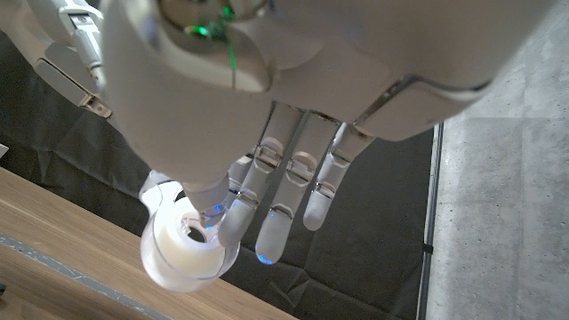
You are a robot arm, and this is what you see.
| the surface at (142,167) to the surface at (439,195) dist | 40.4 inches |
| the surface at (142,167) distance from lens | 23.4 inches |
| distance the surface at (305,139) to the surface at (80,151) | 29.8 inches |
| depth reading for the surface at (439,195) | 29.0 inches |
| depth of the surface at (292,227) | 24.6 inches |
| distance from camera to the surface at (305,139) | 4.4 inches |
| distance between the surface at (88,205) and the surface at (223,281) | 16.7 inches |
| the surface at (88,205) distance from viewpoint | 21.5 inches |
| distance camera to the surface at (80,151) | 22.7 inches |
